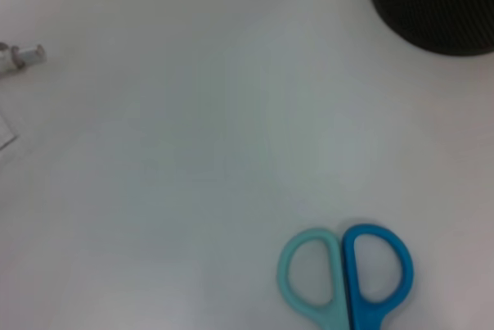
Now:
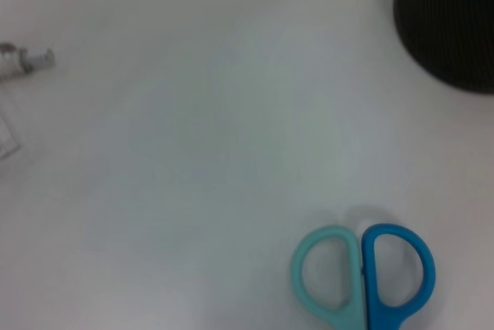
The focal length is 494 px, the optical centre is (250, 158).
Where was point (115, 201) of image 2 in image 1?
[110, 188]
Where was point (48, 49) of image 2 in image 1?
[38, 45]
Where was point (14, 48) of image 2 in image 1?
[6, 47]
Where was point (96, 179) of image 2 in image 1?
[91, 168]
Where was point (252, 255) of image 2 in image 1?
[243, 233]
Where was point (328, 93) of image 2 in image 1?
[311, 74]
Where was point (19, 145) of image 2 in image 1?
[14, 137]
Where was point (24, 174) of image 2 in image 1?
[21, 166]
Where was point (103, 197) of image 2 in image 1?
[98, 185]
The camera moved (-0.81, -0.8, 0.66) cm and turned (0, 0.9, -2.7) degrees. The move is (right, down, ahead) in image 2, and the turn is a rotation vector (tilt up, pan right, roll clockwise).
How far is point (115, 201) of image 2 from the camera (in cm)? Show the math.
Same point in image 1: (110, 188)
Lens distortion: small
Corrected for the turn = (110, 188) rotated by (0, -0.9, 2.7) degrees = (100, 181)
Disparity in y = 181 − 201 = -20 px
Pixels from centre = 181 − 158 = 23 px
Depth = (focal length × move down − pixels from centre × move ahead) ÷ disparity = (494 × (-0.8) − 23 × 0.66) ÷ (-20) = (-395.2 − 15.18) ÷ (-20) = -410.38 ÷ (-20) = 20.5 cm
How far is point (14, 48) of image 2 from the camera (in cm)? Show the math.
Same point in image 1: (6, 47)
Lens distortion: small
Corrected for the turn = (6, 47) rotated by (0, -0.9, 2.7) degrees = (2, 34)
Disparity in y = 34 − 48 = -14 px
Pixels from centre = 34 − 158 = -124 px
Depth = (focal length × move down − pixels from centre × move ahead) ÷ disparity = (494 × (-0.8) − (-124) × 0.66) ÷ (-14) = (-395.2 − (-81.84)) ÷ (-14) = -313.36 ÷ (-14) = 22.4 cm
